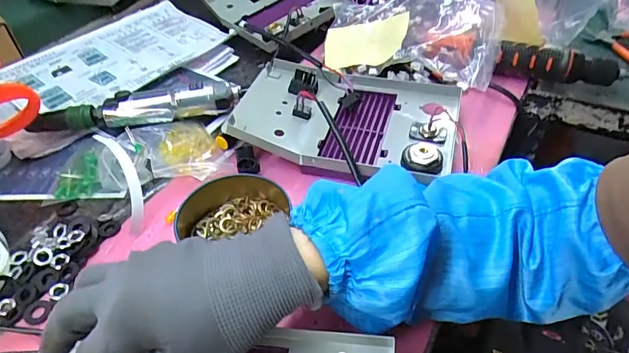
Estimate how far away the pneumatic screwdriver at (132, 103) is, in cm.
49.7
